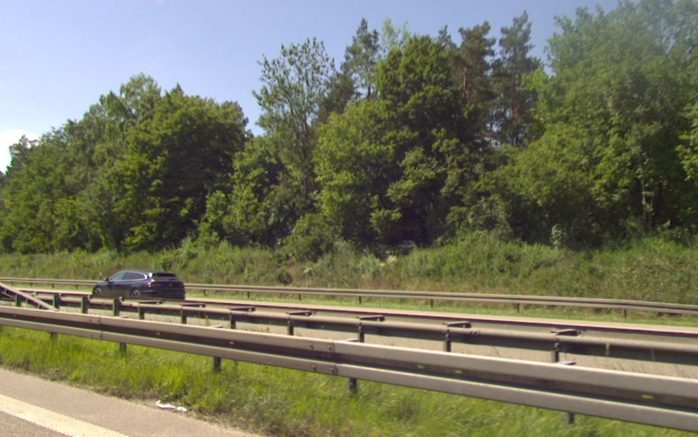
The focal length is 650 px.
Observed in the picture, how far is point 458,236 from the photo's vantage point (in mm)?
34394

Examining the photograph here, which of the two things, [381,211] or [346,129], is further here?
[346,129]

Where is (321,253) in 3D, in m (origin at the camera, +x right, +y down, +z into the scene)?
(-1.73, 2.10, 39.78)

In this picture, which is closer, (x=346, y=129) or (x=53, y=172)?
(x=346, y=129)

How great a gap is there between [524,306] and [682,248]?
21.7ft

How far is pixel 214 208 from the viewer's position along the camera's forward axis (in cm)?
4871

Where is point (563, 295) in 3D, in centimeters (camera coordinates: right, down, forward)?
(891, 312, 2720)

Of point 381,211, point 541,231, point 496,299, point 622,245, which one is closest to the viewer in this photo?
point 496,299

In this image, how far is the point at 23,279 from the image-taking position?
6021 centimetres

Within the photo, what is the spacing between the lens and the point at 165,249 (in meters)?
51.8

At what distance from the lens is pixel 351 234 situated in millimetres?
43557

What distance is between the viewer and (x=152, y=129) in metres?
53.2

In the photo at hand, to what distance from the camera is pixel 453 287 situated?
3156 cm

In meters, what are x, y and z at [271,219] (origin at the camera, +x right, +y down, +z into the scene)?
(-5.31, 0.07, 44.54)

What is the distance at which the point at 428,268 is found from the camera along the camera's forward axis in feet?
110

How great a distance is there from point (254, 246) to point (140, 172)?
13.5m

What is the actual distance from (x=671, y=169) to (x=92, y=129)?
194 ft

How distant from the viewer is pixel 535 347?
7.30 metres

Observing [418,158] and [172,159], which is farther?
[172,159]

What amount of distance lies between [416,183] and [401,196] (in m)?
1.21

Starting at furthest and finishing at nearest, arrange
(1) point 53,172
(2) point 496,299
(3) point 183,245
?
(1) point 53,172 → (3) point 183,245 → (2) point 496,299

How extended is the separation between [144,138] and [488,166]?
2873cm

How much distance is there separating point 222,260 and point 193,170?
11.3 metres
